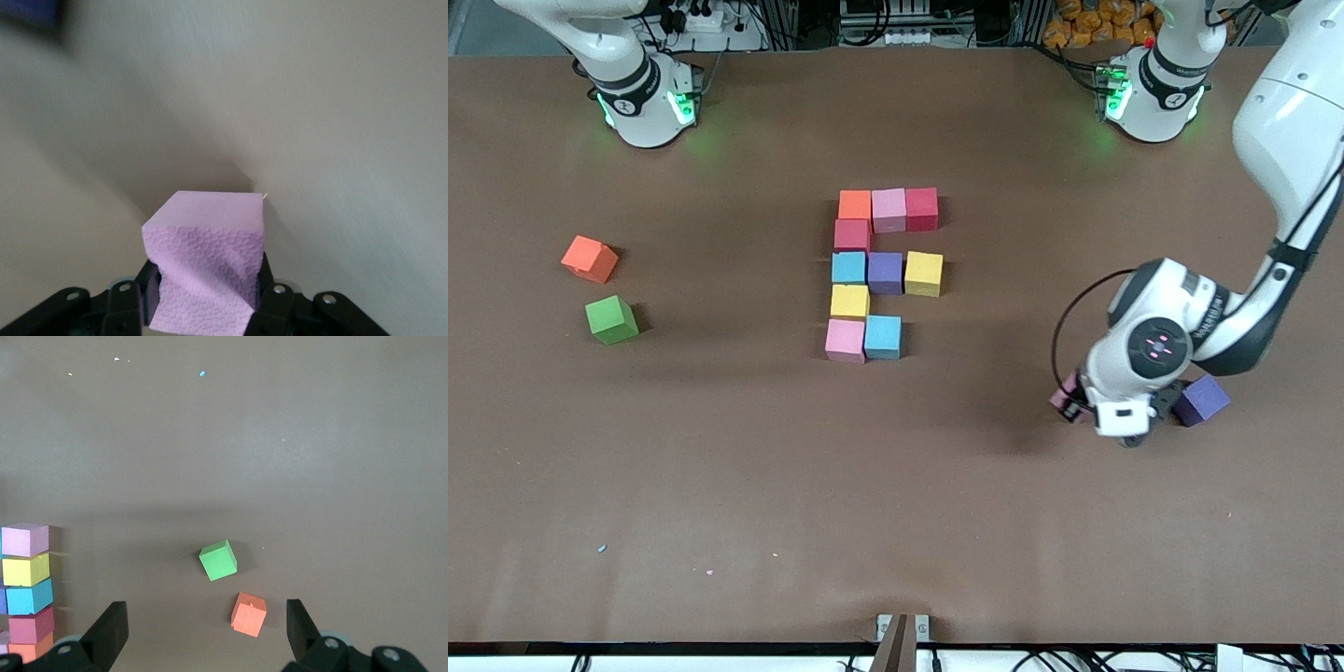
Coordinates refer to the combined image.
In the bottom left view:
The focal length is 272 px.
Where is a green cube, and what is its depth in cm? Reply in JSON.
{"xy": [218, 561], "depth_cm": 55.7}
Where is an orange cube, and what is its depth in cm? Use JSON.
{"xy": [249, 614], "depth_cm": 56.7}
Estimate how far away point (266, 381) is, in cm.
56.9
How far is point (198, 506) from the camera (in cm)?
60.7
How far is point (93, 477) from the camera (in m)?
0.61
